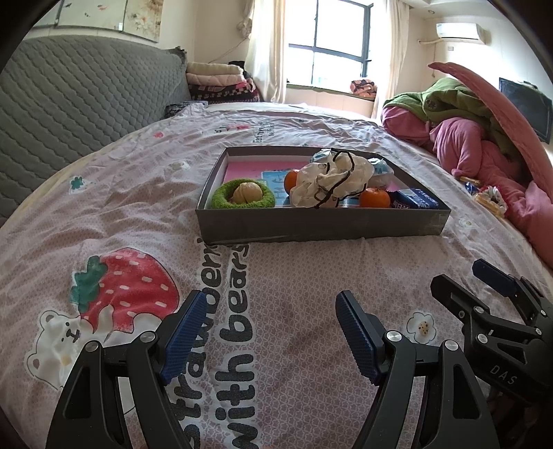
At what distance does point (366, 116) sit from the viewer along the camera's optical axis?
8.407ft

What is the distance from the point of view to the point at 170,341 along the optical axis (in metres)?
0.07

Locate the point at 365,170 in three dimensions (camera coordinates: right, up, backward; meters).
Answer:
(0.087, 0.063, -0.182)

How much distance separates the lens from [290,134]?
55.2cm

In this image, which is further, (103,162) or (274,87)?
(274,87)

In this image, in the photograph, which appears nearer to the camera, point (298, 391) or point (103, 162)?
point (298, 391)

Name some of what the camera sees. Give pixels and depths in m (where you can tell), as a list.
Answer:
- green knitted ring (243, 195)
- shallow grey box (321, 224): 0.197 m
- blue packet (416, 200): 0.222 m
- grey quilted headboard (76, 100)
- pink strawberry-print bedspread (138, 214): 0.231 m

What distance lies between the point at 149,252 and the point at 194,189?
13.4 cm

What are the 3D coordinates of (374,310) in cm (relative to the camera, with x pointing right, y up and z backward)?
(7.6, -5.5, -14.2)

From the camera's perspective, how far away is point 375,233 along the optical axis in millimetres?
211

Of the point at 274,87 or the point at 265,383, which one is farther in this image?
the point at 274,87

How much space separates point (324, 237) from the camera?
206 mm

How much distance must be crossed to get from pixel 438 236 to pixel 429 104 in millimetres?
856

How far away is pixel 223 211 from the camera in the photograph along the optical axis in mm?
183

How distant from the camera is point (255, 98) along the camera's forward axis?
166.0 cm

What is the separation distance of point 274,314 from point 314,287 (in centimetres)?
3.8

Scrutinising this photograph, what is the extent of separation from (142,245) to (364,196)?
0.24 meters

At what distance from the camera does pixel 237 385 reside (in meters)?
0.10
